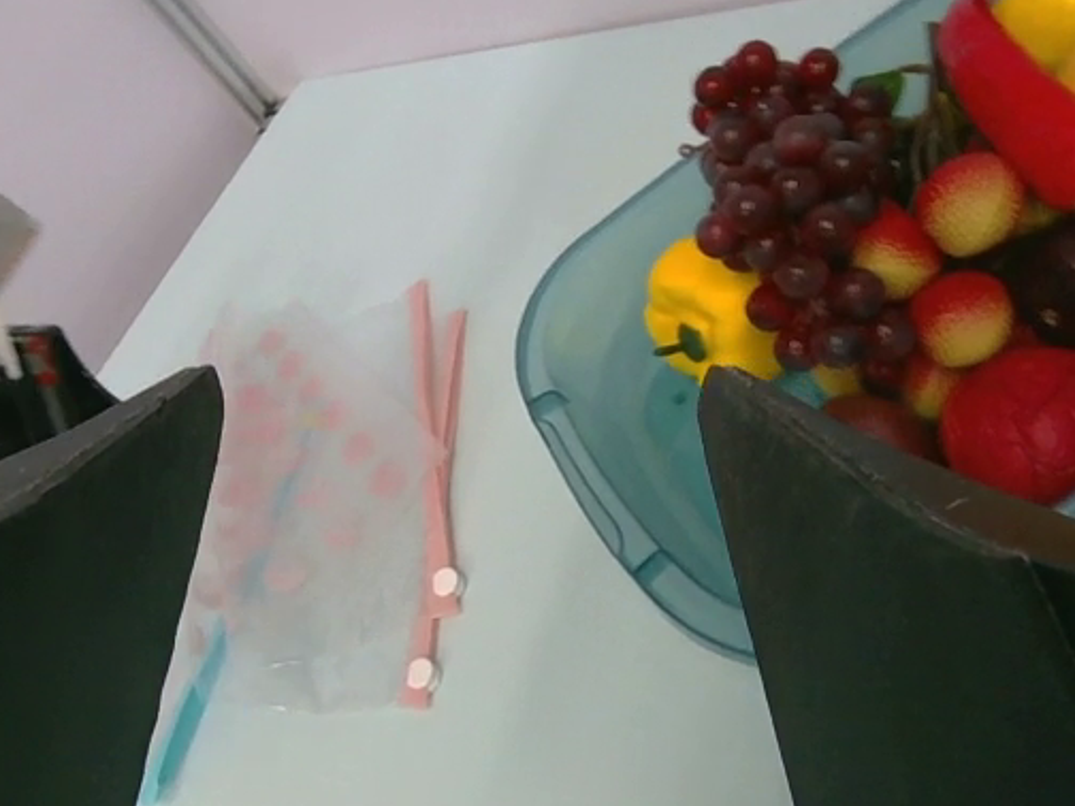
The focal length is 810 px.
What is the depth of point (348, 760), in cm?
41.8
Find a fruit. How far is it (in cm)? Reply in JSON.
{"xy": [963, 308], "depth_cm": 31.7}
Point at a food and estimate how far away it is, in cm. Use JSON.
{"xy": [967, 205], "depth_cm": 30.8}
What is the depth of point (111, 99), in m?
0.880
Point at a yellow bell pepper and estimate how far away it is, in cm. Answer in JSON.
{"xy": [700, 329], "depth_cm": 41.4}
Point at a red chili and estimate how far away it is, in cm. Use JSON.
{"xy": [1061, 148], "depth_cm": 29.7}
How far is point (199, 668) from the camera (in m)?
0.505
